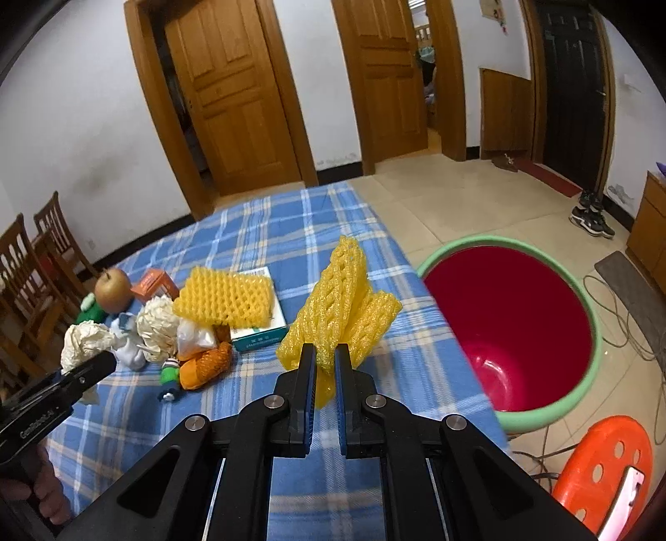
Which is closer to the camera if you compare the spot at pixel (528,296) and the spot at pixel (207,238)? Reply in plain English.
That would be the spot at pixel (528,296).
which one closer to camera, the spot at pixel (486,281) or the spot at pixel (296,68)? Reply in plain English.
The nearer one is the spot at pixel (486,281).
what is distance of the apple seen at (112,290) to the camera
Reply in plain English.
Roughly 280 millimeters.
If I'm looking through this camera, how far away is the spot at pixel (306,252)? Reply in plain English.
Its depth is about 314 millimeters.
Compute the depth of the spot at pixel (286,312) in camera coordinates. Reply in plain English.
Roughly 251 millimeters.
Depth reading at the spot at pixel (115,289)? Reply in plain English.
About 284 millimeters.
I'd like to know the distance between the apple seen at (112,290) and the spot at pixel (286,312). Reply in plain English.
Roughly 277 millimeters.
